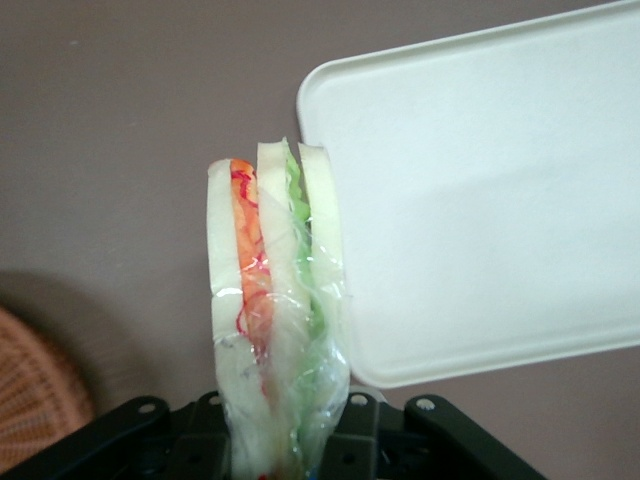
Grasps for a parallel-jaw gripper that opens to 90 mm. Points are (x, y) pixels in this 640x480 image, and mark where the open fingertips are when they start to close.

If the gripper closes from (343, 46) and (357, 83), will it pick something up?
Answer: Yes

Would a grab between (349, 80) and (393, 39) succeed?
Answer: No

